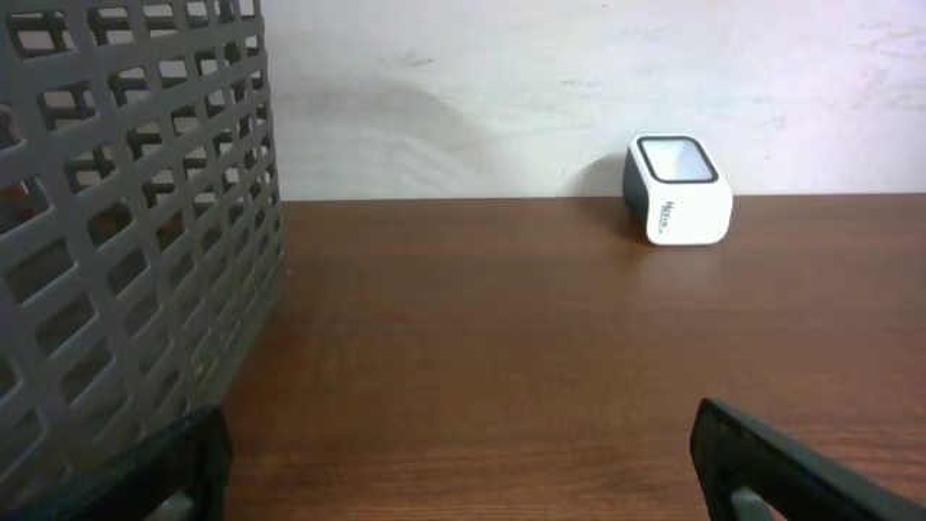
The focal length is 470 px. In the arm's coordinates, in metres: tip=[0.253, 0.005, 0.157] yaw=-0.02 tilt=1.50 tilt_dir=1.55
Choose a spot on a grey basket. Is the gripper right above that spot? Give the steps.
Grey basket: at (142, 246)
Where the gripper would land: below the image
Offset right in the image ≈ -0.143 m
Offset up in the image ≈ 0.116 m
Image right, in the arm's axes = (cos(yaw), sin(yaw)) = (cos(-0.02), sin(-0.02)) = (1.000, -0.020)
Image up, in the arm's axes = (-sin(yaw), cos(yaw)) = (0.020, 1.000)
Move = offset right × image right + offset up × image up = -0.143 × (1.000, -0.020) + 0.116 × (0.020, 1.000) = (-0.141, 0.119) m
Target = tip + move = (0.253, 0.005) + (-0.141, 0.119) = (0.112, 0.124) m
Length of the move = √((-0.141)² + 0.119²) = 0.185 m
Lined up (within 0.02 m)? 0.185 ≥ 0.02, so no
